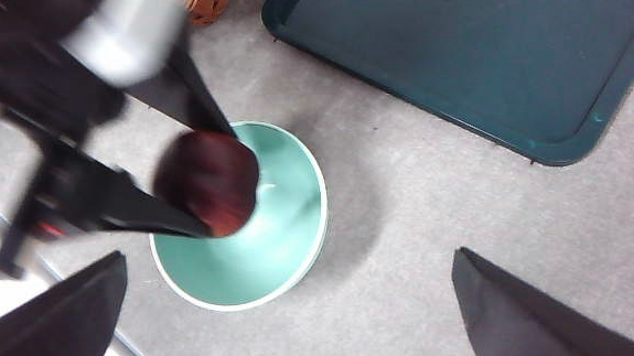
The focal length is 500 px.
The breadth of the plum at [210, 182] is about 0.053 metres.
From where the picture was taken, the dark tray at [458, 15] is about 0.366 metres away.
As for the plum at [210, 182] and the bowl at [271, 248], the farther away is the bowl.
